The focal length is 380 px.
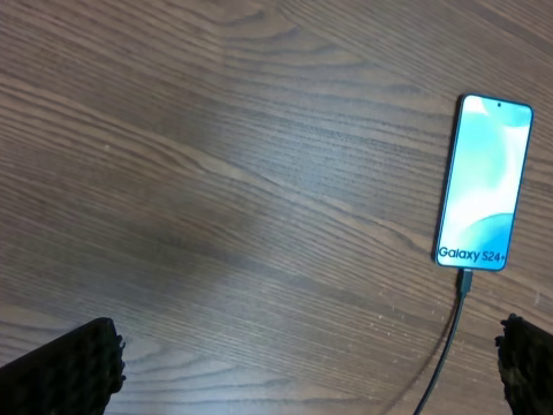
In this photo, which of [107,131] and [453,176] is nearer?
[107,131]

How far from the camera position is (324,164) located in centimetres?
31.7

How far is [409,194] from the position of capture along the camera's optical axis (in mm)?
330

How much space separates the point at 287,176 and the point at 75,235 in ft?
0.562

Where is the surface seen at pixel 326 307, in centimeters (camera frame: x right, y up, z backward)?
(4.5, -8.9, -33.2)

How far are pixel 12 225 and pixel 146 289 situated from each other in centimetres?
10.9

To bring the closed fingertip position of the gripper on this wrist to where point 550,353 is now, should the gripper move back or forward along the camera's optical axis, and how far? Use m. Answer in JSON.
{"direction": "back", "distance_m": 0.022}

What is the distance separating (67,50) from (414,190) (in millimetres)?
298

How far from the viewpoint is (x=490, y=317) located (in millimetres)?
356

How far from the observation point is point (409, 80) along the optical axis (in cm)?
31.9

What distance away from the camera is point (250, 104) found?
0.996 ft

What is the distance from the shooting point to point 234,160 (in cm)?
30.7

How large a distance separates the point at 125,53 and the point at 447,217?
0.299 meters

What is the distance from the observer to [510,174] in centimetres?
33.2

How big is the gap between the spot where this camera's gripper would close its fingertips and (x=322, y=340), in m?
0.257

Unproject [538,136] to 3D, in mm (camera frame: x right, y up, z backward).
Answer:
(252, 68, -342)

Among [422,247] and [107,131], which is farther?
[422,247]

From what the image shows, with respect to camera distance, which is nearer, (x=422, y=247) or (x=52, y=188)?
(x=52, y=188)

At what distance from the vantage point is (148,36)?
28.8 centimetres

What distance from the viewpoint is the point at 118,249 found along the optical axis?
0.303 metres

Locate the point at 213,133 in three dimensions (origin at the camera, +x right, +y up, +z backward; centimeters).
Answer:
(-4.9, 5.9, -30.2)

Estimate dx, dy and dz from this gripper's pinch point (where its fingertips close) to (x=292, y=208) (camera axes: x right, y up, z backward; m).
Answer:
(0.008, 0.033, -0.222)

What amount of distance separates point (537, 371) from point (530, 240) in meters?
0.339

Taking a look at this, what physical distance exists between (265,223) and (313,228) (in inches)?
1.66

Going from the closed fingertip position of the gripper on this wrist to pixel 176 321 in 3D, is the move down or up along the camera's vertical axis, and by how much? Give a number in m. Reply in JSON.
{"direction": "down", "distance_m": 0.060}
